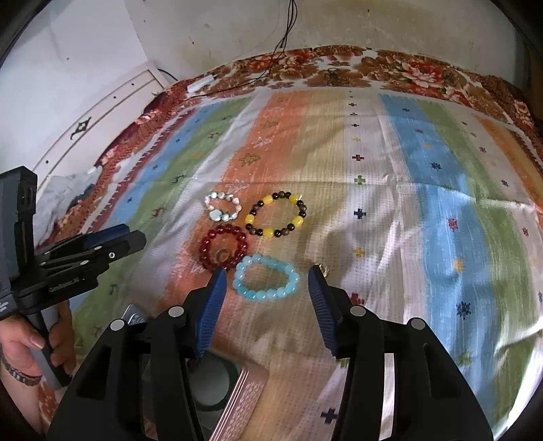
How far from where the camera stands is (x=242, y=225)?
0.940 ft

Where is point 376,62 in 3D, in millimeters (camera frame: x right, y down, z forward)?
(411, -620, 549)

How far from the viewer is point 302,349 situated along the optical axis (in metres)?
0.169

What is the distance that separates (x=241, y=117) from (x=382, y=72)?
55.9cm

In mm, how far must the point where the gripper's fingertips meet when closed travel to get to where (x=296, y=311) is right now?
90

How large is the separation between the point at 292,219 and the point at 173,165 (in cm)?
33.2

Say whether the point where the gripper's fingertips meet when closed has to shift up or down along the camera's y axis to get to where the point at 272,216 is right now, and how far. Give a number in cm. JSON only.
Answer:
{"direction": "up", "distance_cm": 4.4}

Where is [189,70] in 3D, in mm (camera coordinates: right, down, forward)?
(-473, -880, 906)

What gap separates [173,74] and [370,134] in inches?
48.52

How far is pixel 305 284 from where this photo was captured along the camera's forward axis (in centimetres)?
21.4

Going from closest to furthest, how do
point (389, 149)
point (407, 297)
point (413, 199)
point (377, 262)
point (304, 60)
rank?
point (407, 297), point (377, 262), point (413, 199), point (389, 149), point (304, 60)

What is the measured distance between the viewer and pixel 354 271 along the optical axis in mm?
206

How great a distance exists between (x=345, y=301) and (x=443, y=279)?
18.7 cm

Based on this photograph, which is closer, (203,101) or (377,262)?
(377,262)

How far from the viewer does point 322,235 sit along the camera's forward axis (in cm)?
24.5

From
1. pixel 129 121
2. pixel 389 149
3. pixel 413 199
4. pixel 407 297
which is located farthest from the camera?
pixel 129 121

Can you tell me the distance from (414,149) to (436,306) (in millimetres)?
272

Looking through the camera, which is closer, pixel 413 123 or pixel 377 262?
pixel 377 262

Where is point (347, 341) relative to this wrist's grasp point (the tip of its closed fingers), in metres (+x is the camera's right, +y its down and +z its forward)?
(0.027, 0.007, -0.066)

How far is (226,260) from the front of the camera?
25.4 cm

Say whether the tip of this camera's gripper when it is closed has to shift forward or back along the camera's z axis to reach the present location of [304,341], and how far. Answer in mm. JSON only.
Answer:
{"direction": "forward", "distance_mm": 45}

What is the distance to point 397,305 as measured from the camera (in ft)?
0.553

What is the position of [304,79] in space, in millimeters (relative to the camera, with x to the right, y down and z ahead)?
(121, -506, 607)

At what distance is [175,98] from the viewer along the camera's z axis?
2.662 ft

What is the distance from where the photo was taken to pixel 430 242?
0.651 ft

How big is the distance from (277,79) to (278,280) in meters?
0.737

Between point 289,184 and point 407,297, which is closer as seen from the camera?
point 407,297
